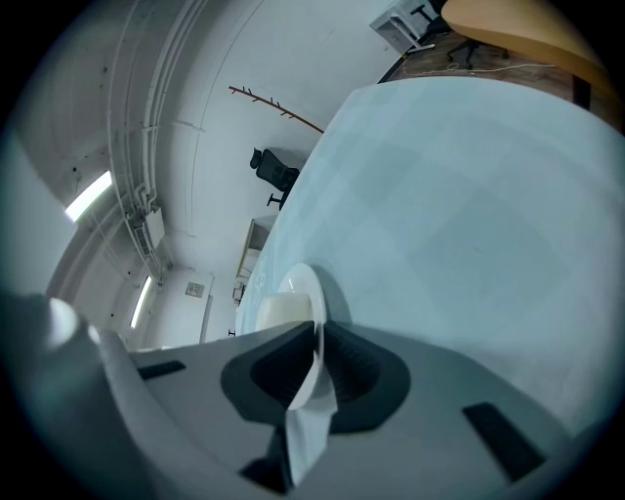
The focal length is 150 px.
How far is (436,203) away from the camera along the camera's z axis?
6.8 cm

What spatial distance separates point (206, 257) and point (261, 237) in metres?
1.803

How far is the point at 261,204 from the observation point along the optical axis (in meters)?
2.623

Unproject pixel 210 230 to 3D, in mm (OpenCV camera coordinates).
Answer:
(-2398, -373, 2854)

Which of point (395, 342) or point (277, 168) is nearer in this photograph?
point (395, 342)

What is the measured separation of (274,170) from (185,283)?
160.51 inches

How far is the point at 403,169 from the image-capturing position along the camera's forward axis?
91mm

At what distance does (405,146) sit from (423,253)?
8.5 centimetres

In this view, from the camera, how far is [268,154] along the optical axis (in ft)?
5.838

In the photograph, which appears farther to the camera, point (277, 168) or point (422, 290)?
point (277, 168)

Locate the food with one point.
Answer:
(281, 310)

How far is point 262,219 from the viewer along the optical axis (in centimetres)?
285.9

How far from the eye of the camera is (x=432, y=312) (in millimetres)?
58

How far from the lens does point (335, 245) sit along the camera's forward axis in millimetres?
140

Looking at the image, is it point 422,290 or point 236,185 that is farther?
point 236,185

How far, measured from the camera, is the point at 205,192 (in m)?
2.234

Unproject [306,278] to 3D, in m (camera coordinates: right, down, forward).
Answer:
(-0.013, 0.032, 0.150)

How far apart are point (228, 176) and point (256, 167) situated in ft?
2.020
